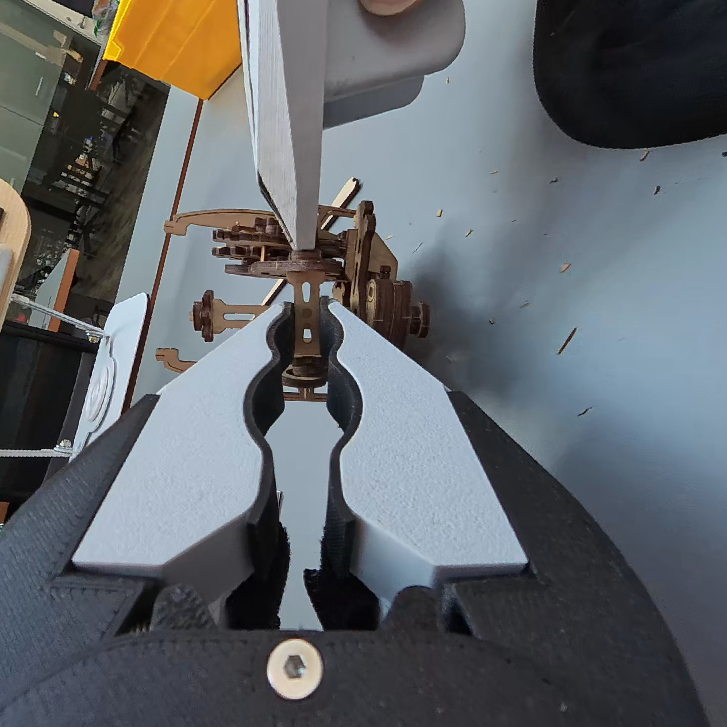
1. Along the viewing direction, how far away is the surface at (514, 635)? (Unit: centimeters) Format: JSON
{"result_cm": 6.0}
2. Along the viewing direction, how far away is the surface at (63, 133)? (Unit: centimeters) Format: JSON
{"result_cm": 362.7}
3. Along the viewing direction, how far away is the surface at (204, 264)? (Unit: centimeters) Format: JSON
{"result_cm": 36.2}
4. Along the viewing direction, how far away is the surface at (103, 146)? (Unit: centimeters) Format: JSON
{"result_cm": 396.1}
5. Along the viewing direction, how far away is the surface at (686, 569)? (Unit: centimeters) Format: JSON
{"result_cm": 11.0}
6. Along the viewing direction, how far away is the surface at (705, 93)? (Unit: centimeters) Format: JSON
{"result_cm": 11.7}
